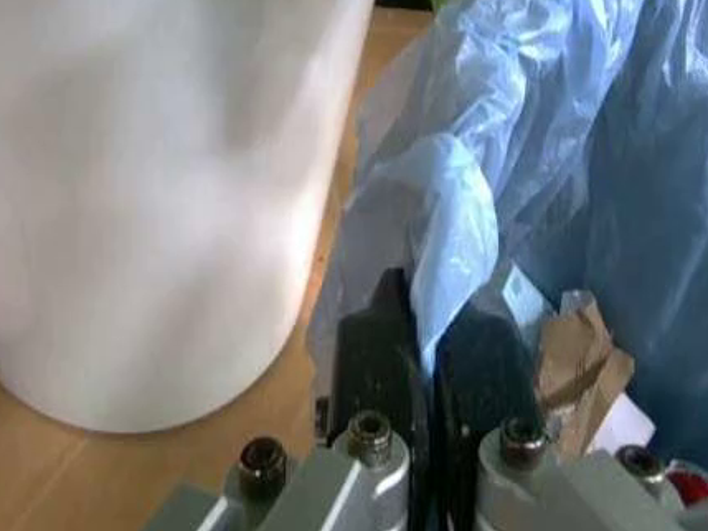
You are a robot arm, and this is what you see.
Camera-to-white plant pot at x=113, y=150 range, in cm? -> 29.0 centimeters
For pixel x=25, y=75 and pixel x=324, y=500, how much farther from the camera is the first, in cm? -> 18.4 centimeters
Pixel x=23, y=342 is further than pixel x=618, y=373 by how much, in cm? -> 13.8 centimeters
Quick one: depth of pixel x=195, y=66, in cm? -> 27.3 centimeters
